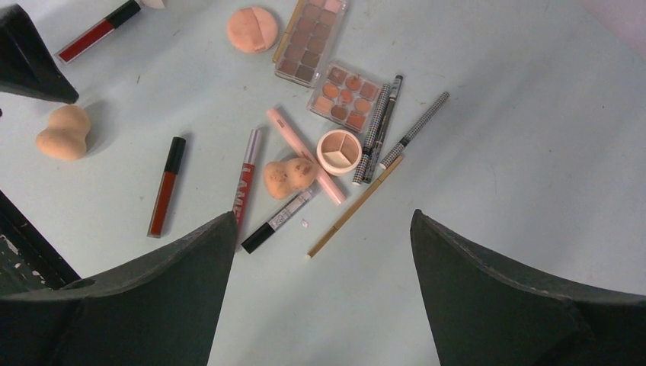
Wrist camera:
Cutting away the image from the top down, is the round compact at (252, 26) gone before the makeup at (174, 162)? -> Yes
Would an arrow drawn from the gripper pointing away from the makeup aim to the right or left? -> Right
If a right-to-left scan line sweeps across the photo, does it pass the gripper before or after the round compact? -> Before
Scanning upward from the bottom edge of the image, which of the round compact or the makeup do you hit first? -> The makeup
